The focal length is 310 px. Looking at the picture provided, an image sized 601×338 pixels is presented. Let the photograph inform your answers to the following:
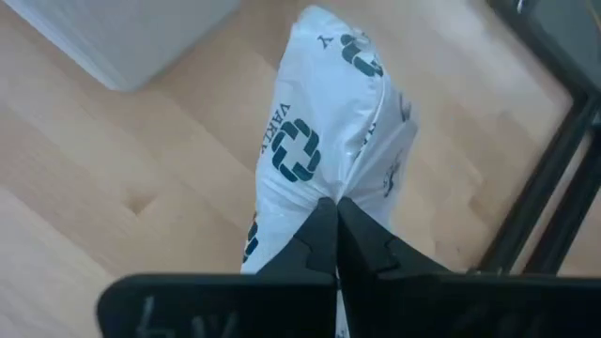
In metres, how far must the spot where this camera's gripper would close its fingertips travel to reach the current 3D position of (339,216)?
0.016

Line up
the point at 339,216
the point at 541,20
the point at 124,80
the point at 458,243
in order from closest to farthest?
the point at 339,216, the point at 124,80, the point at 458,243, the point at 541,20

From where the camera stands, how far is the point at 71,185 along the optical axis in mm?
255

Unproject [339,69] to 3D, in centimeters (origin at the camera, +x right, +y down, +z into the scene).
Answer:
(1.7, -4.2, 13.0)

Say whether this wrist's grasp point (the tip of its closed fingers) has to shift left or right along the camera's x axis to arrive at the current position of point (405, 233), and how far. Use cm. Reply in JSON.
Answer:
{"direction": "right", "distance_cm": 10.1}

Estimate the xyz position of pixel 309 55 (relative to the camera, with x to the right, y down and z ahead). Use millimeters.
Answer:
(4, -51, 136)

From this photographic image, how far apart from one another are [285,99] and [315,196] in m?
0.046

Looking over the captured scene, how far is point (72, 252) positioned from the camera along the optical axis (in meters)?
0.247

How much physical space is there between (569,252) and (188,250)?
0.449 m

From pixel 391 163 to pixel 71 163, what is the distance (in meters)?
0.265

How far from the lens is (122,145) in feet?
0.884

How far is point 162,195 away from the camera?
0.887ft

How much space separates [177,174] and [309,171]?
191 mm

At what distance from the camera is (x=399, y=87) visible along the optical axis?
353mm

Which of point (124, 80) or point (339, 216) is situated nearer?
point (339, 216)

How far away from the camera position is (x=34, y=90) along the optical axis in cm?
25.9

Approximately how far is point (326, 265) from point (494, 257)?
367mm

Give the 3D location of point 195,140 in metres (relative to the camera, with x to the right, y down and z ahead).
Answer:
(-0.097, -0.027, 0.285)

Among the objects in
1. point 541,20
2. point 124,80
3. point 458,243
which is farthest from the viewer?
point 541,20

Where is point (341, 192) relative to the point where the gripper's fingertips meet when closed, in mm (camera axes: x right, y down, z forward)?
(5, -10, 6)

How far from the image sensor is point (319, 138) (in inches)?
4.94

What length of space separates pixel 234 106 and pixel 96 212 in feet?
0.498

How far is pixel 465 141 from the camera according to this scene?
36.5 cm

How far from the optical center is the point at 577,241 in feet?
1.259

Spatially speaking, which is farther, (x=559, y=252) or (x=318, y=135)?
(x=559, y=252)

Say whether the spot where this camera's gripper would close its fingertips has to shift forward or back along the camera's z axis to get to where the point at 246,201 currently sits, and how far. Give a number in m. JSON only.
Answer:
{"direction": "forward", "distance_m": 0.179}

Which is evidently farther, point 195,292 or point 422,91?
point 422,91
